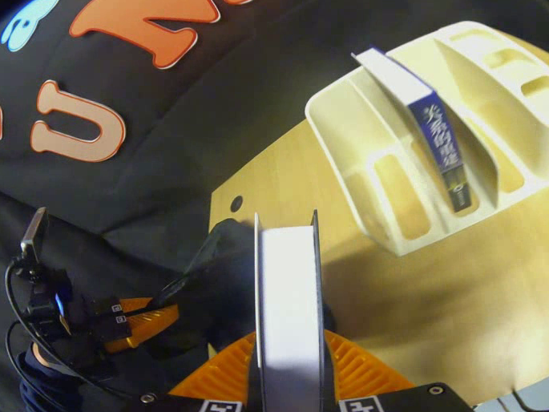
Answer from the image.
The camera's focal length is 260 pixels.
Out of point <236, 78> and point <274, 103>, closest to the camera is point <236, 78>.
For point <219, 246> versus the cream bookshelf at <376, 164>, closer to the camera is the cream bookshelf at <376, 164>.
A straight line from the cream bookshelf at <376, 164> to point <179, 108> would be 47.0cm long.
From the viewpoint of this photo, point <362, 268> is 40.1cm away.
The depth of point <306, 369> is 10.1cm.
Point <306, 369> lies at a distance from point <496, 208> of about 36.6cm.
